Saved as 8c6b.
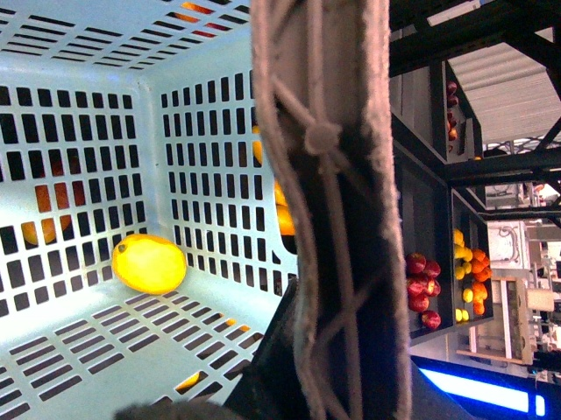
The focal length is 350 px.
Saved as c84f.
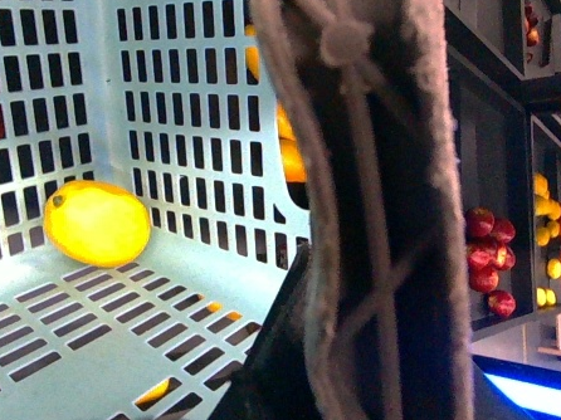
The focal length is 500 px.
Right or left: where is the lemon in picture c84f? left
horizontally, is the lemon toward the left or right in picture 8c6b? left
